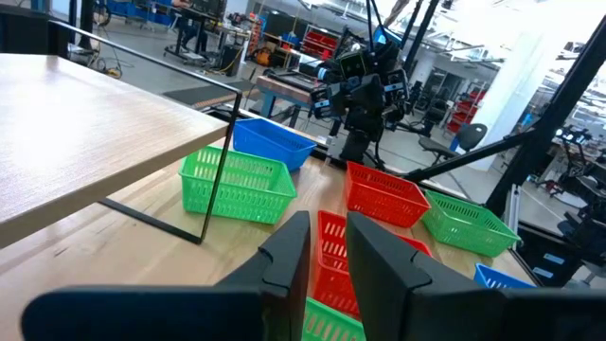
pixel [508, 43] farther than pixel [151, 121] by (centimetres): 299.2
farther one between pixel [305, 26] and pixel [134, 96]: pixel [305, 26]
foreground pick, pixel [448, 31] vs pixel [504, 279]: pixel [504, 279]
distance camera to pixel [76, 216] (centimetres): 32.0
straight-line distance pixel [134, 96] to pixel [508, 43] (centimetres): 398.1
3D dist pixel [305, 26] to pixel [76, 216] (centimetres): 348.3
